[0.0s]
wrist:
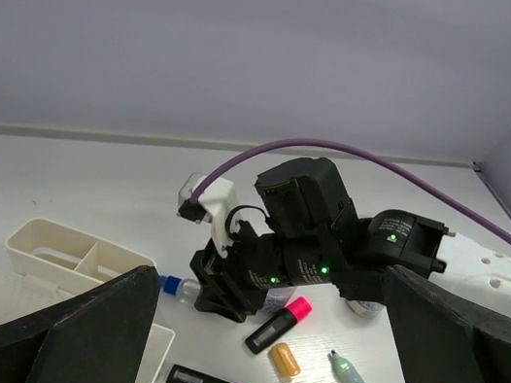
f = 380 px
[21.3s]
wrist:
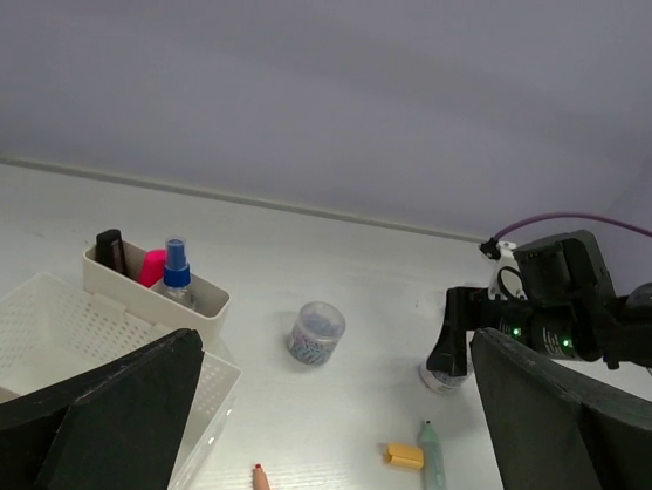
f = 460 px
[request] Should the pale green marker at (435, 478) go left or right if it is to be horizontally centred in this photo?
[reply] left
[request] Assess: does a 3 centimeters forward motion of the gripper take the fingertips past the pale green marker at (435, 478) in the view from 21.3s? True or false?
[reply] false
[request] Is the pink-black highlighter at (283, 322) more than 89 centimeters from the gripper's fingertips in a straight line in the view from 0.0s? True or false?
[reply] false
